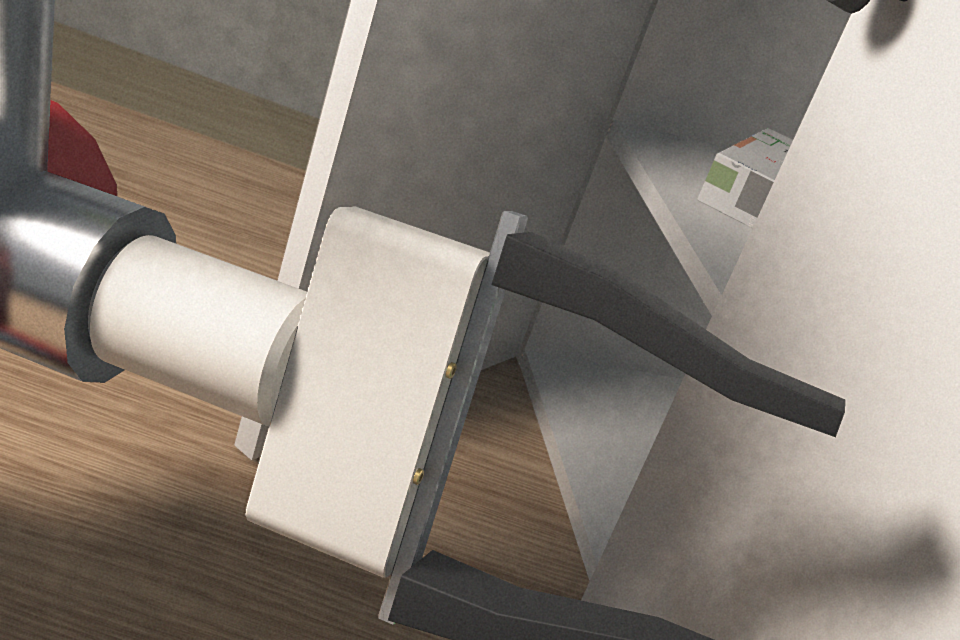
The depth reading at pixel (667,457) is 56.3 centimetres.
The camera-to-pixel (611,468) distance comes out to 73.5 centimetres.
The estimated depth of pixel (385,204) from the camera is 62.1 centimetres.
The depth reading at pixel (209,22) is 342.9 centimetres.
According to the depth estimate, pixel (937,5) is 42.9 centimetres from the camera.
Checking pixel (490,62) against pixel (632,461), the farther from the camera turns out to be pixel (632,461).
